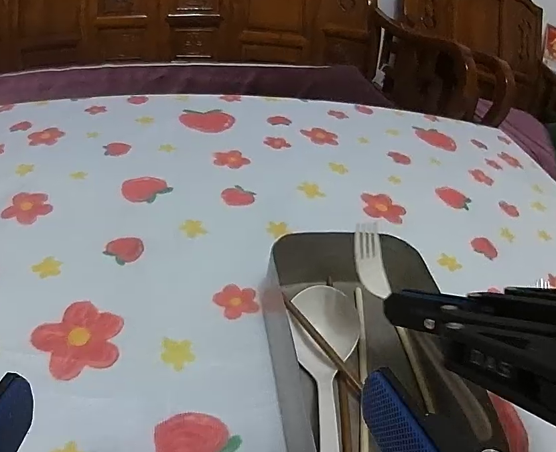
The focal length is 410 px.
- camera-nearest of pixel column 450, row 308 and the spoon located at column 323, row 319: Pixel column 450, row 308
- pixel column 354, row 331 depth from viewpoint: 0.282 m
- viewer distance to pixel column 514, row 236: 0.471 m
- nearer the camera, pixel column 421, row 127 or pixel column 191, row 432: Pixel column 191, row 432
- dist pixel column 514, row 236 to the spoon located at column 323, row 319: 0.338 m
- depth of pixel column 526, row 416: 0.268 m
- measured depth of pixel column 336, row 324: 0.285 m
